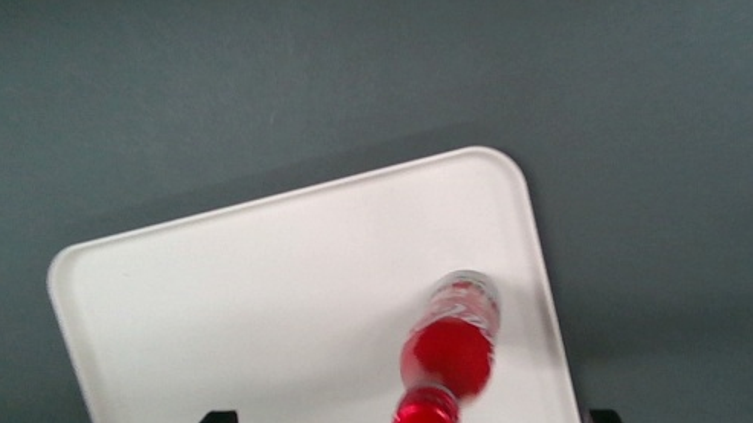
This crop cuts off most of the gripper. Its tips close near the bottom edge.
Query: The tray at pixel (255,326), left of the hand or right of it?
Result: left
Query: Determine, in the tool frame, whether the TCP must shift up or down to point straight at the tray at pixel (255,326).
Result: down
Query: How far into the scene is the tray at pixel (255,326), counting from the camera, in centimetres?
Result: 43.8
